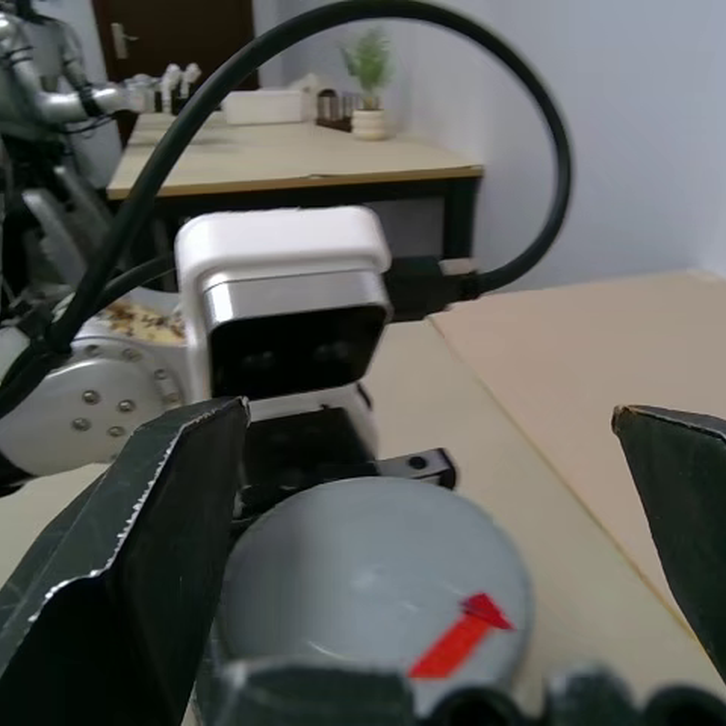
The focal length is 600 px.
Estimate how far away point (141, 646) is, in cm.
6.1
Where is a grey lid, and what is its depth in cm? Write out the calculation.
Position in the image: (360, 567)
Edge pixels: (238, 544), (529, 628)
Span in pixels = sqrt((529 - 238)^2 + (628 - 544)^2) = 303 px
Real span: about 5.1 cm
Distance = focal length * real span / span in pixels = 600 * 5.1 / 303 = 10.1 cm
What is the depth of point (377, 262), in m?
0.14
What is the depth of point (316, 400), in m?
0.17
